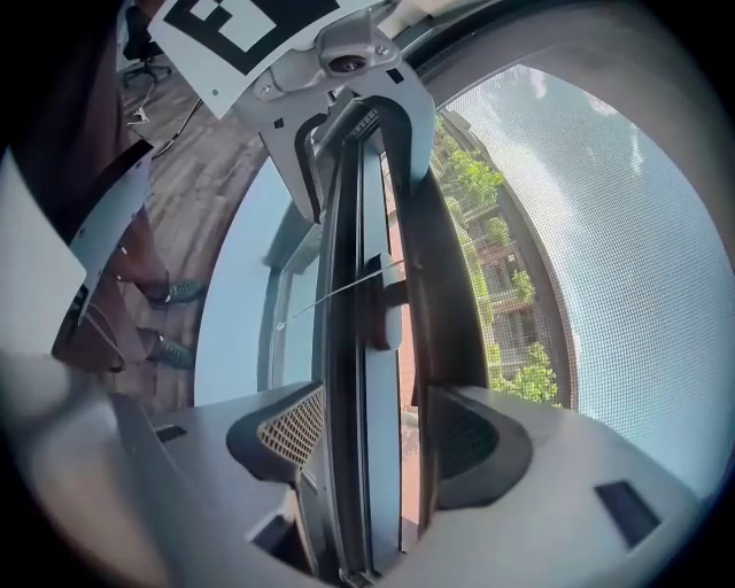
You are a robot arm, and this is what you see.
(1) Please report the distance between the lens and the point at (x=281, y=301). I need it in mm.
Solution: 896 millimetres
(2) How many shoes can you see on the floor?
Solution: Two shoes are visible.
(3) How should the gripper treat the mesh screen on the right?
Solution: Avoid pressing or snagging it, since fine mesh can tear or stretch easily.
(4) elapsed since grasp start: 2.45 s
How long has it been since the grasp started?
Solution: It has been 2.45 s since the grasp started.
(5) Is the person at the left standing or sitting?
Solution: They appear to be standing, with both feet on the floor.
